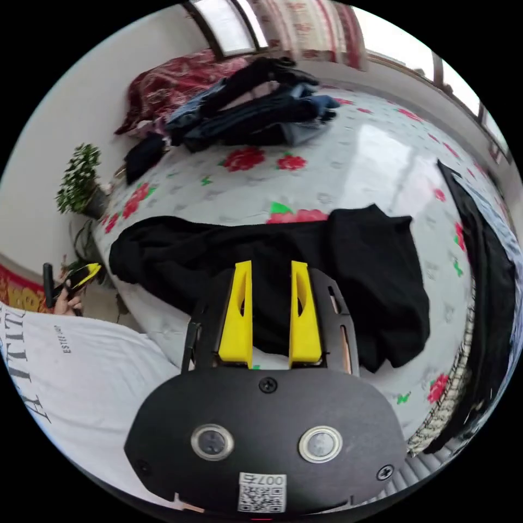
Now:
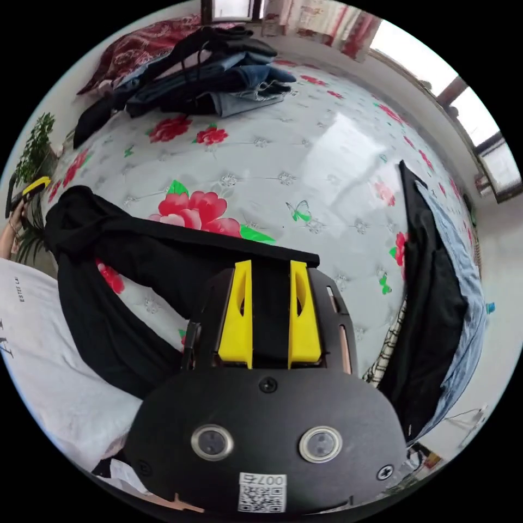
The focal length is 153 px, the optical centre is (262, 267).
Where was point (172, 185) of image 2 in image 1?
[273, 206]
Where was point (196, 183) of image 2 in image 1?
[297, 203]
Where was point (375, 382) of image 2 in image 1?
[465, 359]
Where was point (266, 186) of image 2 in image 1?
[357, 200]
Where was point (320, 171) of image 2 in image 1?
[388, 182]
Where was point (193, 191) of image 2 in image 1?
[297, 210]
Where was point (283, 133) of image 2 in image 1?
[348, 154]
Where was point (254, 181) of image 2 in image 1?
[346, 197]
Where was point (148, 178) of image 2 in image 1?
[243, 201]
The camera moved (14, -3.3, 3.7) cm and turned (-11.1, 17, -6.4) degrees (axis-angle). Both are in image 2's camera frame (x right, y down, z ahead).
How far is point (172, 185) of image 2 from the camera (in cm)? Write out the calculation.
In image 1: (273, 206)
Lens distortion: too large to triangulate
Estimated depth ≈ 26.3 cm
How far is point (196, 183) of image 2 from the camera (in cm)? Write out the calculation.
In image 1: (297, 203)
Lens distortion: too large to triangulate
Estimated depth ≈ 26.7 cm
